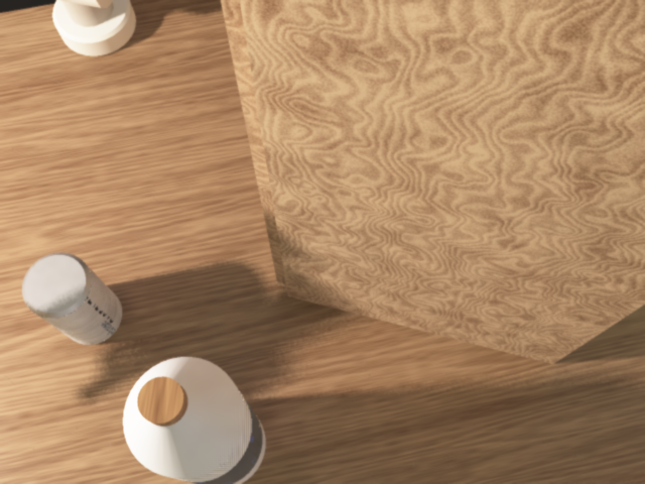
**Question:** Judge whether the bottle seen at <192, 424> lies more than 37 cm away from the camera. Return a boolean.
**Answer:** true

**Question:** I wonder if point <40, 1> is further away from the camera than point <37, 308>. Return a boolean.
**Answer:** true

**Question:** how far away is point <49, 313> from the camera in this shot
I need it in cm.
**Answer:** 67.4 cm

